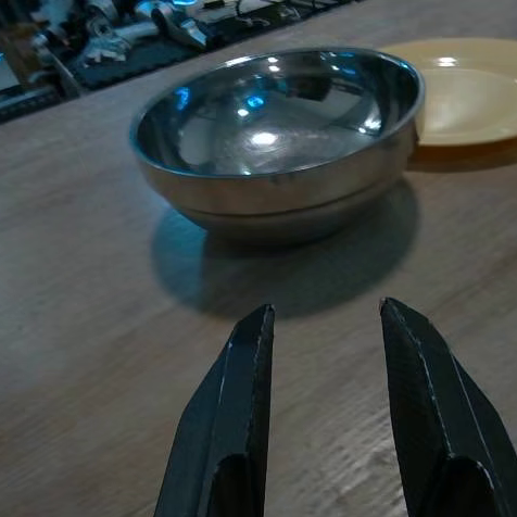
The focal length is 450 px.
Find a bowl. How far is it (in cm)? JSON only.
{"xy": [279, 136], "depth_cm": 28.1}
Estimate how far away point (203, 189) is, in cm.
19.6
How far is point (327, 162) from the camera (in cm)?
18.2
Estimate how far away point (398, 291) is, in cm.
20.1
